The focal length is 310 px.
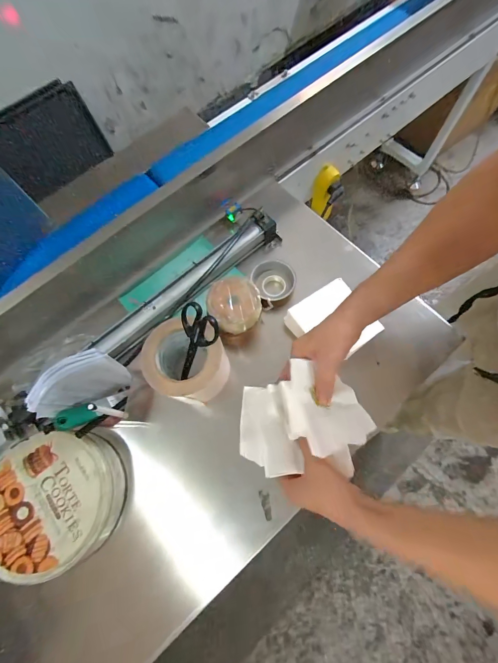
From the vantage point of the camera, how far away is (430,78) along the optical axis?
808mm

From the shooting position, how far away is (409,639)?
1.001 m

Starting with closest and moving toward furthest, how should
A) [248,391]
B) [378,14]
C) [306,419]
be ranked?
1. [306,419]
2. [248,391]
3. [378,14]

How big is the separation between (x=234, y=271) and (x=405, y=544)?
490 millimetres

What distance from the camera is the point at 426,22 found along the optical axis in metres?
0.643

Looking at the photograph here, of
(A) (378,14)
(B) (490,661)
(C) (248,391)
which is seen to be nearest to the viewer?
(C) (248,391)

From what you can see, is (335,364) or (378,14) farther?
(378,14)

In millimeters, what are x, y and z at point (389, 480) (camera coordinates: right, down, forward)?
(536, 567, 1163)

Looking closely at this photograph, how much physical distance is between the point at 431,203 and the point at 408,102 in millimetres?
951

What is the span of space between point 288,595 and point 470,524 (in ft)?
3.445

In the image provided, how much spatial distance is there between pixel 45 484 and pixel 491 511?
4.701 feet

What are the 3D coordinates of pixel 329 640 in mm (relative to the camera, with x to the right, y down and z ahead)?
(264, 1017, 1006)

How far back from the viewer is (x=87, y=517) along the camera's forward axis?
0.414m

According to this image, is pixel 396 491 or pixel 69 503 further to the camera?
pixel 396 491

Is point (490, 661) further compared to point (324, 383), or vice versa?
point (490, 661)

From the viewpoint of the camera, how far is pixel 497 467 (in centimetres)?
113.9

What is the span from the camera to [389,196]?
1.547 m

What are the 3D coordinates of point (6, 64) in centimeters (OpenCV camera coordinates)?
(-84.8, -93.4, 106.7)

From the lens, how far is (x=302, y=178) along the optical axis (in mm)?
730

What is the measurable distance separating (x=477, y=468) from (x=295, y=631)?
86.0 cm

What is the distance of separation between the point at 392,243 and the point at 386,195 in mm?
240

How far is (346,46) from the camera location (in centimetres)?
83.8

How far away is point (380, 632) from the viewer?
101.1 centimetres
